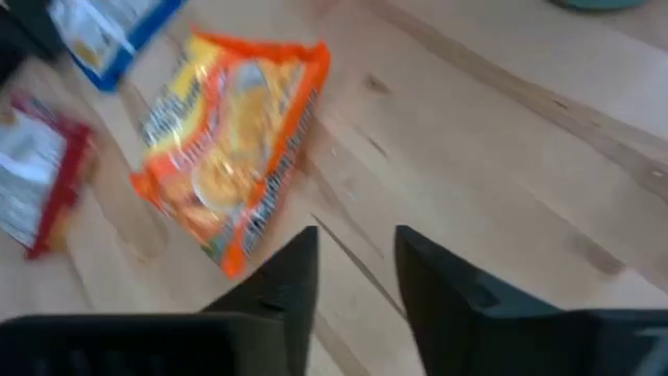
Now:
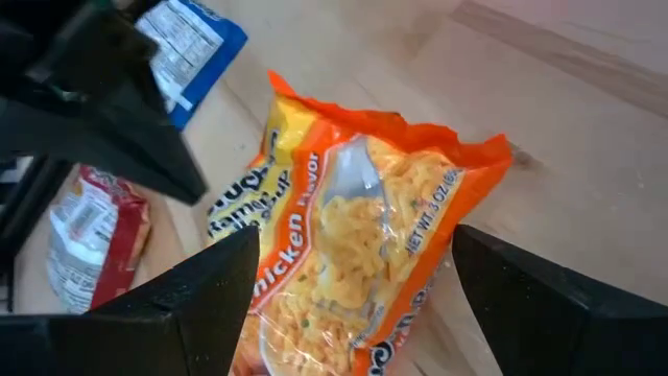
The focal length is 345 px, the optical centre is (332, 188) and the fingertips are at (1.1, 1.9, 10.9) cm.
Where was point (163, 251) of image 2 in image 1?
[111, 178]
